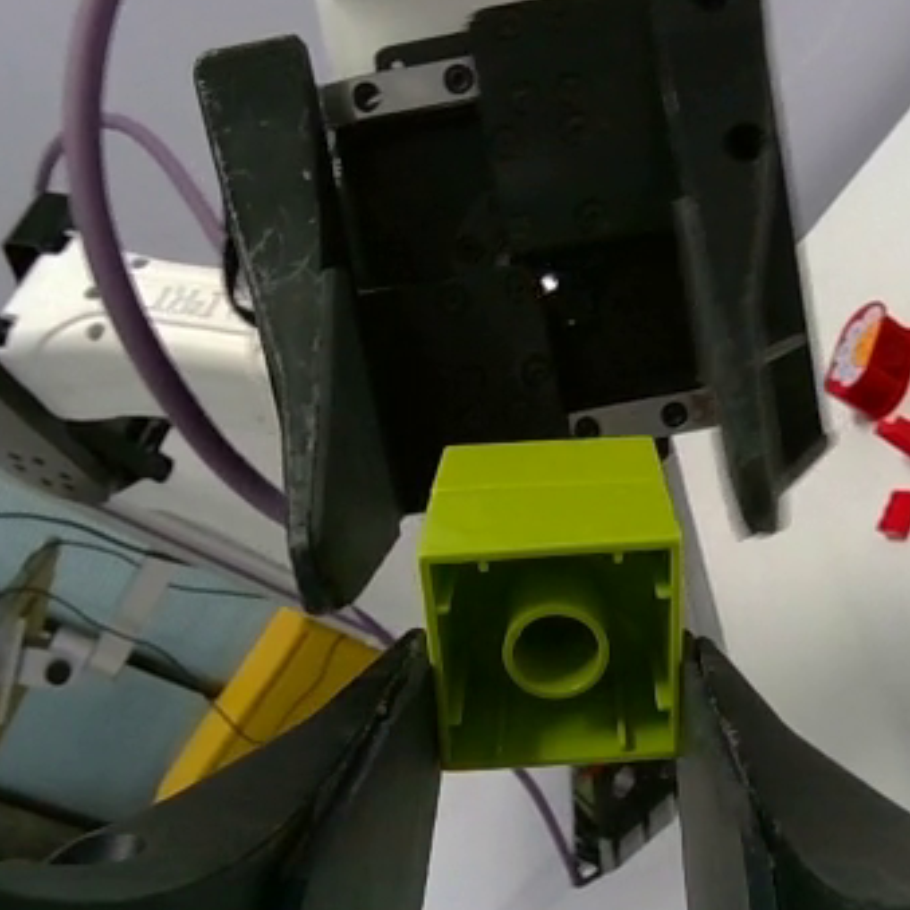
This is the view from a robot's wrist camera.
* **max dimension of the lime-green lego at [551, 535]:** 4.5 centimetres.
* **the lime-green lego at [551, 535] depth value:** 12.8 centimetres.
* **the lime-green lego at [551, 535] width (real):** 3.1 centimetres.
